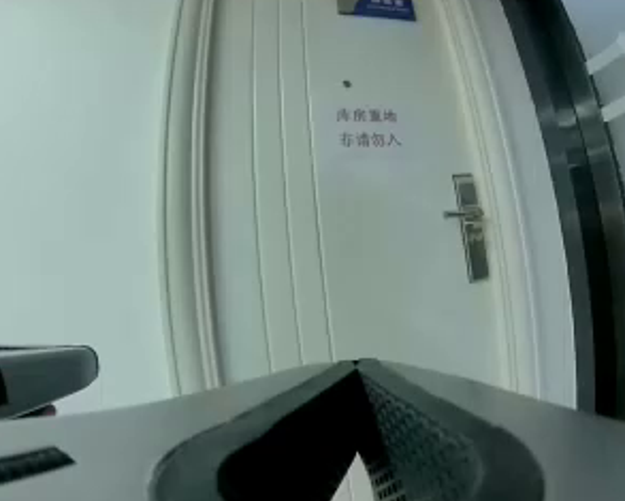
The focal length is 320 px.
The spot at x=335, y=354 is at a depth of 85.2 centimetres.
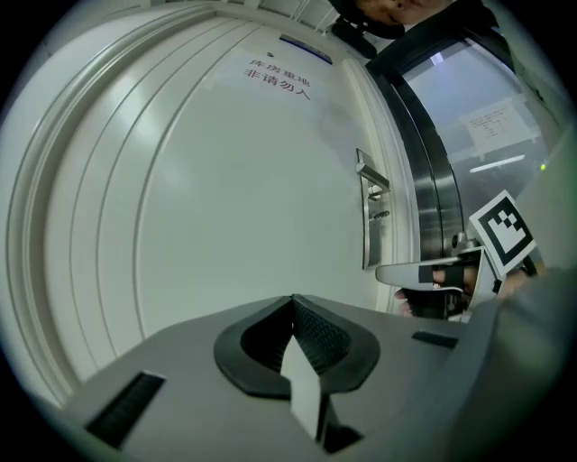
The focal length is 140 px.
The spot at x=410, y=256 is at a depth of 32.0 centimetres.
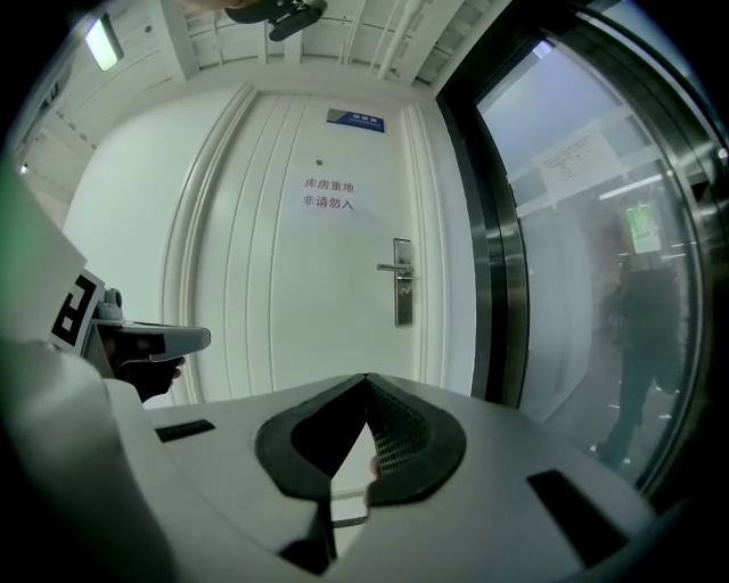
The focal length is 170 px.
The spot at x=403, y=284 is at a depth of 62.8 centimetres.
